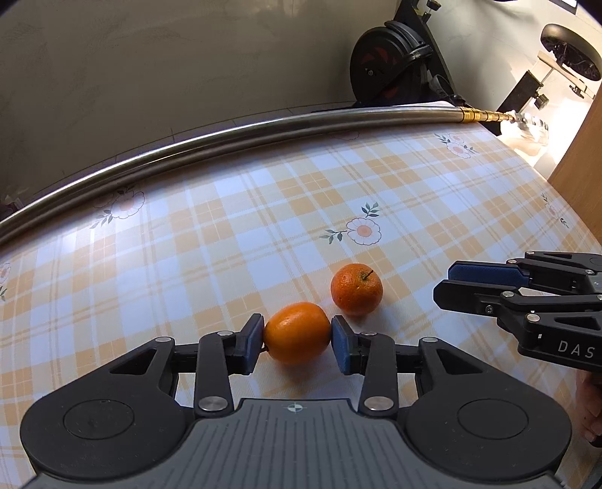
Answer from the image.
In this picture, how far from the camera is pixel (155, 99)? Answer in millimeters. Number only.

979

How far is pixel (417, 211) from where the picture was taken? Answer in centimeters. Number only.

25.5

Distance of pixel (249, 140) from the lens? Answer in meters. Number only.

0.286

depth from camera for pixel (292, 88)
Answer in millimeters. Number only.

1238

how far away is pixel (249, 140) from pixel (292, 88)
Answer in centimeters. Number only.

118.6

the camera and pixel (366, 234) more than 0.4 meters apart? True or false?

False

